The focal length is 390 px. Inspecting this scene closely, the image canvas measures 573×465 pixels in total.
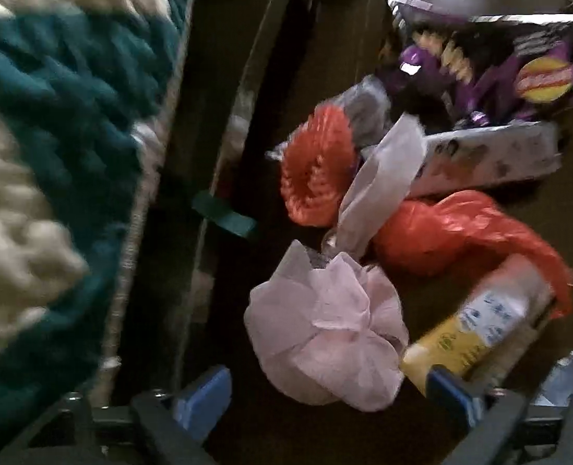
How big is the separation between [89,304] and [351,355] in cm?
16.0

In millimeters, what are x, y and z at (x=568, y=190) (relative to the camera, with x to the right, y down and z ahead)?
(247, -46, 282)

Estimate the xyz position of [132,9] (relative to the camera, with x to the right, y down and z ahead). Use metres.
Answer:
(-0.071, -0.102, 0.145)

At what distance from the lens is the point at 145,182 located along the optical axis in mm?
185

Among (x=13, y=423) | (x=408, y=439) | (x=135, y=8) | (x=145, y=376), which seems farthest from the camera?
(x=408, y=439)

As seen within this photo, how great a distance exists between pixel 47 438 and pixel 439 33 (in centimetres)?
40.1

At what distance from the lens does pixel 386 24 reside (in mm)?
332

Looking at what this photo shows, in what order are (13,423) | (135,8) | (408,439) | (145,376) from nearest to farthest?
1. (13,423)
2. (135,8)
3. (145,376)
4. (408,439)

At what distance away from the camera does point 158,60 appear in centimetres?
17.5

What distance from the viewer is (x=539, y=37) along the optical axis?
27.5 centimetres

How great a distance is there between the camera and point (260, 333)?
270 mm

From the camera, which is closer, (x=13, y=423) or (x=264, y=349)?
(x=13, y=423)

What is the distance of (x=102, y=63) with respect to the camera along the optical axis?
0.456 feet

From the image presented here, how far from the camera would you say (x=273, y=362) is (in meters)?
0.266

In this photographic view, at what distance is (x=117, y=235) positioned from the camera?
0.559 feet

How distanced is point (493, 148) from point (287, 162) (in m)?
0.157

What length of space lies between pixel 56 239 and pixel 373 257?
236 millimetres

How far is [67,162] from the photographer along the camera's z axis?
0.133 meters

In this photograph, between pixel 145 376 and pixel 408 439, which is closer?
pixel 145 376

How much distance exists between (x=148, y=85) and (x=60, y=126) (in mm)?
58

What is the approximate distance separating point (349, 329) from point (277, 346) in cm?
5.4

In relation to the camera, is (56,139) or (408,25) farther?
(408,25)

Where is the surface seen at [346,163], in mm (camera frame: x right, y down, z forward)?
(45, -52, 290)
